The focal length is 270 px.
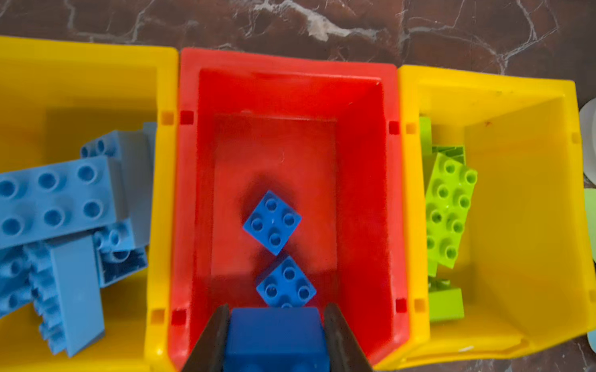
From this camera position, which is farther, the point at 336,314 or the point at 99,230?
the point at 99,230

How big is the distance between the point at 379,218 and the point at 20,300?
0.202 m

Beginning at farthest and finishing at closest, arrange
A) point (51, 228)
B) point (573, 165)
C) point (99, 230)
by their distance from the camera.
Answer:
1. point (573, 165)
2. point (99, 230)
3. point (51, 228)

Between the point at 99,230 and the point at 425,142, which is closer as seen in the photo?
the point at 99,230

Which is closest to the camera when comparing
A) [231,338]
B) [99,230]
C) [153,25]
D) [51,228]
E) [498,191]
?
[231,338]

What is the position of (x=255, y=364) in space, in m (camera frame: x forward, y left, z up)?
(0.072, 0.011, -0.043)

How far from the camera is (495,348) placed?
0.694 feet

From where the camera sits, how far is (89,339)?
0.154 metres

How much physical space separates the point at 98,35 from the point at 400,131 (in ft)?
0.751

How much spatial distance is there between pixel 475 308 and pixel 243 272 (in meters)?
0.189

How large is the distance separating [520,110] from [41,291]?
319 millimetres

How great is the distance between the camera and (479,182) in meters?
0.239

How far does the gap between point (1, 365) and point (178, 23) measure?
0.764 ft

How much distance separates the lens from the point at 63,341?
0.145 meters

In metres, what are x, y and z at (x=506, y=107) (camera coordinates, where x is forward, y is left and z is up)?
(0.200, -0.146, 0.052)

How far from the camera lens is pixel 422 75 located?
6.21 inches

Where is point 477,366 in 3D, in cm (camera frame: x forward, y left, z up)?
(25.0, -14.9, -14.1)

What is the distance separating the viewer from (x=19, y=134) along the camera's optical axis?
0.520ft

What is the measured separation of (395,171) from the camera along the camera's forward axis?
0.153 m

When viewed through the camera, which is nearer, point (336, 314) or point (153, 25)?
point (336, 314)

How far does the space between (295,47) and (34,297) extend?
23.9 cm

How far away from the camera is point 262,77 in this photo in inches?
5.67

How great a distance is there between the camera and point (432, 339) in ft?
0.629
